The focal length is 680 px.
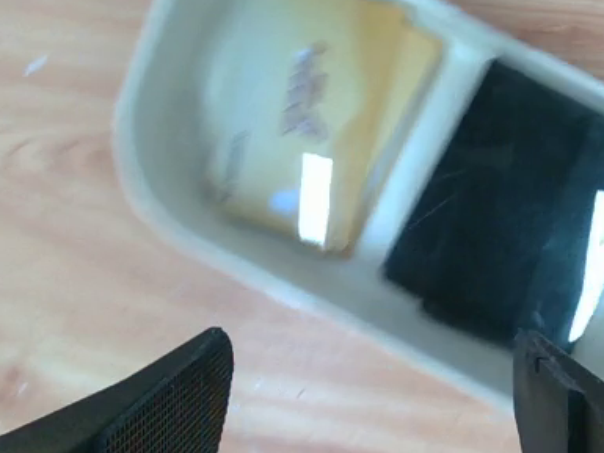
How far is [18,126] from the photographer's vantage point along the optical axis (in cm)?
28.4

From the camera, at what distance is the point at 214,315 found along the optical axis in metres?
0.276

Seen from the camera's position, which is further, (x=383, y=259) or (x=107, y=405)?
(x=383, y=259)

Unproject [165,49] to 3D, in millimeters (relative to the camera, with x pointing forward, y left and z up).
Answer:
(225, 42, 56)

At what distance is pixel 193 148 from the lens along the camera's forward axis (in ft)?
0.842

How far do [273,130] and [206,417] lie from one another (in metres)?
0.136

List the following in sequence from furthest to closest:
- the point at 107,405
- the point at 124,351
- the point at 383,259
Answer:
the point at 124,351, the point at 383,259, the point at 107,405

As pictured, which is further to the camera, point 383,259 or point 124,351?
point 124,351

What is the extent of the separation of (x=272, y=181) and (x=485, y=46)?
0.088 meters

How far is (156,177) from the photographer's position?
0.234 m

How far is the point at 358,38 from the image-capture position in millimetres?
233

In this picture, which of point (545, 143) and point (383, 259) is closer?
point (545, 143)

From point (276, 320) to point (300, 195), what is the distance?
5.4cm

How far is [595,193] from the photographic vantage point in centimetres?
22.2

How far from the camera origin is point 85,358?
293 mm

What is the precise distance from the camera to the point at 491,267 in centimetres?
23.4

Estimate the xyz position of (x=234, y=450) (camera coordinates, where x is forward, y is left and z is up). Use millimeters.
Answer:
(283, 27, -94)

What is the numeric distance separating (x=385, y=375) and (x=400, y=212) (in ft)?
0.219

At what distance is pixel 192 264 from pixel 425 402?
0.107 meters

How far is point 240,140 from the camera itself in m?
0.250

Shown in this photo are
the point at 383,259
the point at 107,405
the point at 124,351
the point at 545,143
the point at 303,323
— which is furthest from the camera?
the point at 124,351

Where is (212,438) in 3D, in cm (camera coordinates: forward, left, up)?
(13.5, 1.7, -4.2)

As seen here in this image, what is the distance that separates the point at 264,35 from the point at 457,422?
0.162m
